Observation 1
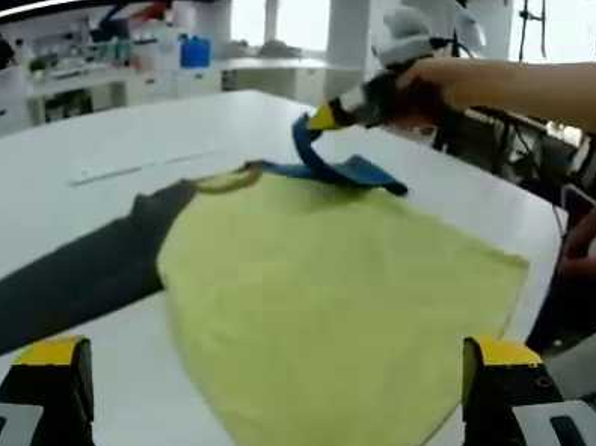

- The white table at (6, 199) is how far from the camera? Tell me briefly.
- 14.8 inches from the camera.
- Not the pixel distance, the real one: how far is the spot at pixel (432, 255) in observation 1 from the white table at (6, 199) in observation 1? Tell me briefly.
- 25.7 inches
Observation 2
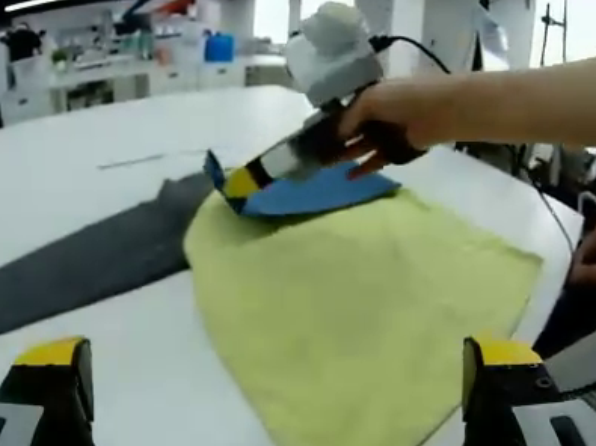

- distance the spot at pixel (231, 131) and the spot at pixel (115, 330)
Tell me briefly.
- They're about 20.8 inches apart.
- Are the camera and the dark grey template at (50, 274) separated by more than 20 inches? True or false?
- False.
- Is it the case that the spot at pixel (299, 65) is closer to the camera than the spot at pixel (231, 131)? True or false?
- True.
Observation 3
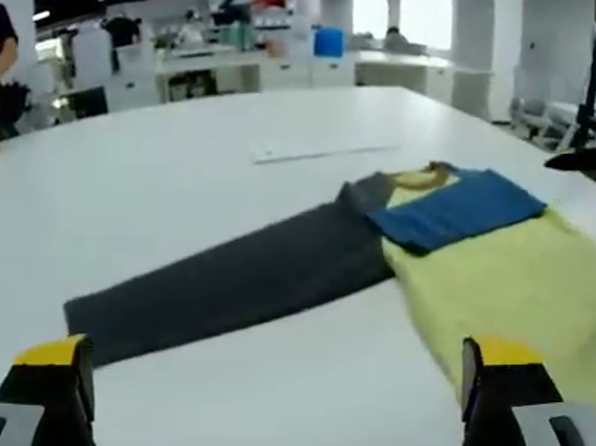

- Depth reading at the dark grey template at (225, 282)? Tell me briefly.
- I'd say 11.6 inches.
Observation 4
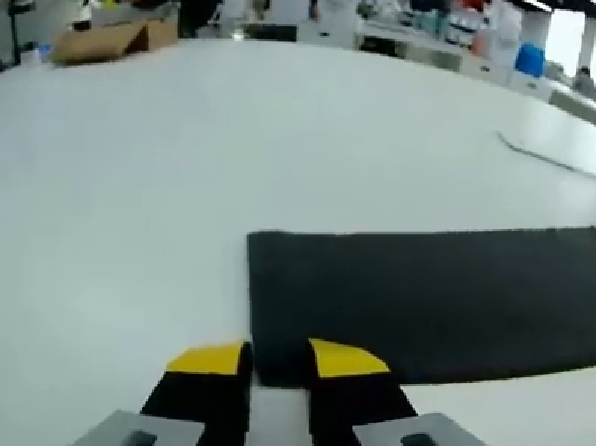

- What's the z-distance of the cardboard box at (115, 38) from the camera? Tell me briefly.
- It's roughly 25.7 inches from the lens.
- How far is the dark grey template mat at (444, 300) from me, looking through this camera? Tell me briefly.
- Roughly 6.1 inches from the viewpoint.
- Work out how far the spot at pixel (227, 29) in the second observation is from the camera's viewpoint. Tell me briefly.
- That's 218.4 inches.
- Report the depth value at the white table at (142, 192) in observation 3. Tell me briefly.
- I'd say 18.1 inches.
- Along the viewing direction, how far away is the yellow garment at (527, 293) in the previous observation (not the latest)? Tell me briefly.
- The depth is 10.5 inches.
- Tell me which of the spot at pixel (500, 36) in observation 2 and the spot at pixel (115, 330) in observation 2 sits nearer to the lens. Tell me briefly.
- Closer: the spot at pixel (115, 330) in observation 2
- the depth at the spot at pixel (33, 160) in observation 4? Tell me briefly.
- Roughly 9.7 inches from the viewpoint.
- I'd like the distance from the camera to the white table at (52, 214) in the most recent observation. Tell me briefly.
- Depth: 7.2 inches.
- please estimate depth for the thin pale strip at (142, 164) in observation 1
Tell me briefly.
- It's 20.0 inches away.
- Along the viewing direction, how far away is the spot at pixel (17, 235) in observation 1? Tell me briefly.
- I'd say 12.0 inches.
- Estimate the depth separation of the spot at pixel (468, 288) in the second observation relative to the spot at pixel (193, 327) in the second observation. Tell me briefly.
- By about 2.3 inches.
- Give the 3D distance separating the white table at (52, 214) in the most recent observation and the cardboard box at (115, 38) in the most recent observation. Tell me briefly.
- approx 29.3 inches
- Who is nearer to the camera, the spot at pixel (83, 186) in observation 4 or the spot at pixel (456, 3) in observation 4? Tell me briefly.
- Closer: the spot at pixel (83, 186) in observation 4
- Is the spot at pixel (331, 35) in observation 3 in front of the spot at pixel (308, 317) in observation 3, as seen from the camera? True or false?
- False.
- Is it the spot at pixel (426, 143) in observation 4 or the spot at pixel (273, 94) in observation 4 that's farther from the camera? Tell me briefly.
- The spot at pixel (273, 94) in observation 4 lies farther out.
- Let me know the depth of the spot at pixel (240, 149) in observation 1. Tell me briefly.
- Its depth is about 23.7 inches.
